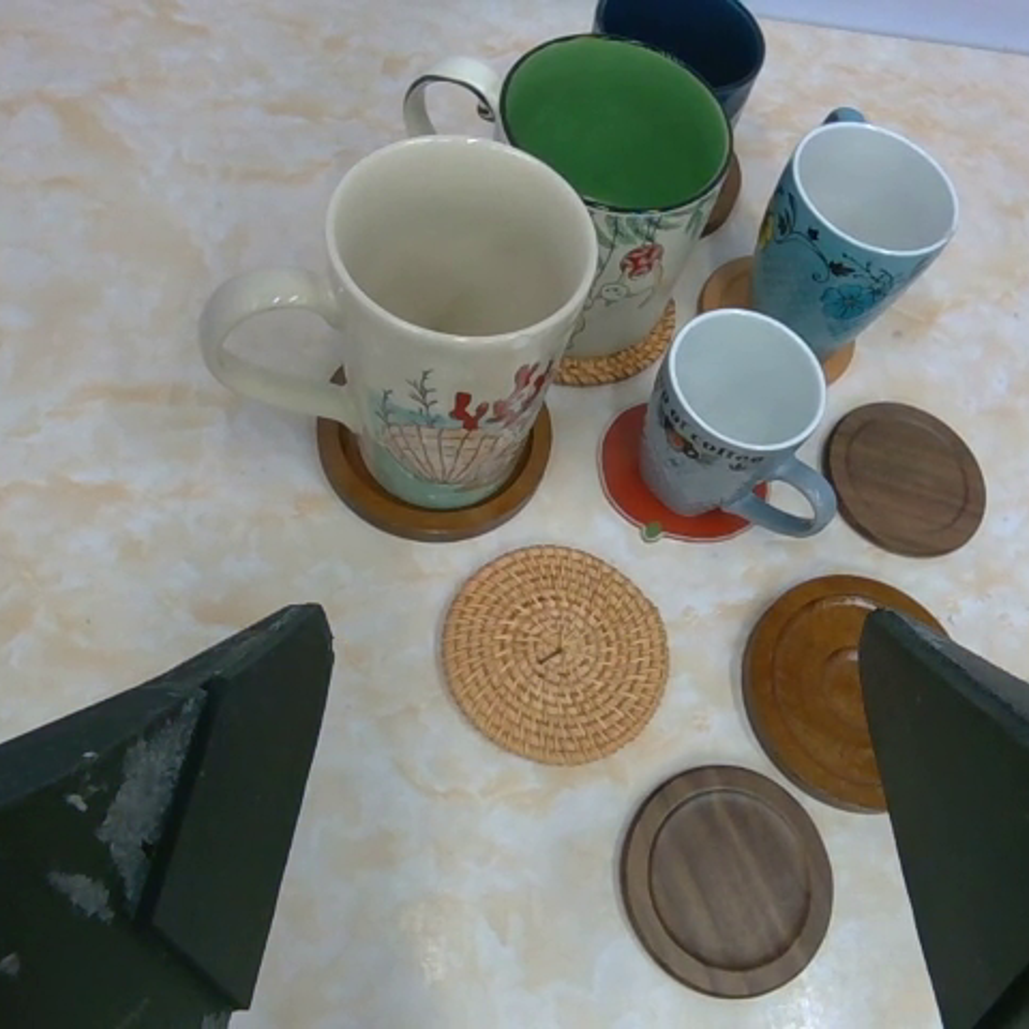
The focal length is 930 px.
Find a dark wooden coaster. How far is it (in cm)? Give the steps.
Position in the image: (727, 862)
Endpoints: (645, 801), (808, 963)
Apparent size = √((808 − 645)² + (963 − 801)²) = 230 px
Real size ≈ 9.0 cm
Distance = focal length × real size / apparent size = 930 × 9.0 / 230 = 36.4 cm
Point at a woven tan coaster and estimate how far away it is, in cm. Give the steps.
Position in the image: (556, 633)
Endpoints: (474, 575), (635, 736)
Apparent size = √((635 − 474)² + (736 − 575)²) = 228 px
Real size ≈ 9.9 cm
Distance = focal length × real size / apparent size = 930 × 9.9 / 228 = 40.4 cm
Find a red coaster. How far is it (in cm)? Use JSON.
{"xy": [708, 526], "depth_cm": 44.9}
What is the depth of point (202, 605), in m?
0.39
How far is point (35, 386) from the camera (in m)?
0.41
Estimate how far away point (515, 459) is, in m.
0.42
